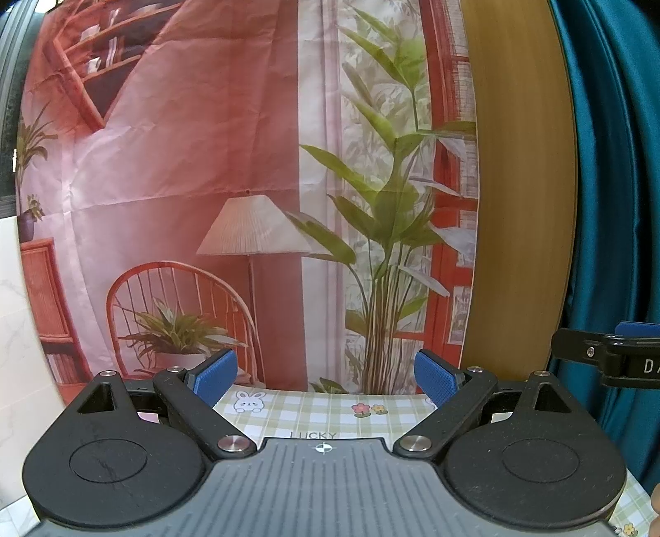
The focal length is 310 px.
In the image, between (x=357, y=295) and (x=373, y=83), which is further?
(x=357, y=295)

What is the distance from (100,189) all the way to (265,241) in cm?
40.3

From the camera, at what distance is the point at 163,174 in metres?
0.534

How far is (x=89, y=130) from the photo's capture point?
0.483 metres

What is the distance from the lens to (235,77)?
48.6 cm

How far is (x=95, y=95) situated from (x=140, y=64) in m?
0.132

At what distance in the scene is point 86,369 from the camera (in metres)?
0.663

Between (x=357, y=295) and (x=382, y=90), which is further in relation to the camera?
(x=357, y=295)

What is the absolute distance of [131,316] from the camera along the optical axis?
640mm

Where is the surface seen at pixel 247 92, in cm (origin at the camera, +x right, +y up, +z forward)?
(-14.8, 35.1, 50.0)

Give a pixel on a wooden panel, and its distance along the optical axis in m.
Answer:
[520, 186], 0.566 m

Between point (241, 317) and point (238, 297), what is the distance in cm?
4.9

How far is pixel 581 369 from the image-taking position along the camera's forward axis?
1.849 feet

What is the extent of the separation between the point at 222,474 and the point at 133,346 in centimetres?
79.3

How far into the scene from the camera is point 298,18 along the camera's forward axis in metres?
0.452

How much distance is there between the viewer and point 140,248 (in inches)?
22.86

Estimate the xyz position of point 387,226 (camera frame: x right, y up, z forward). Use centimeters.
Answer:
(12.1, 10.2, 59.6)

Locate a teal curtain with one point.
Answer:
(611, 207)

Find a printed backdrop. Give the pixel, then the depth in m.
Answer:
(186, 165), 0.533 m

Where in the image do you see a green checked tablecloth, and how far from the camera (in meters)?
(314,409), 0.636 meters
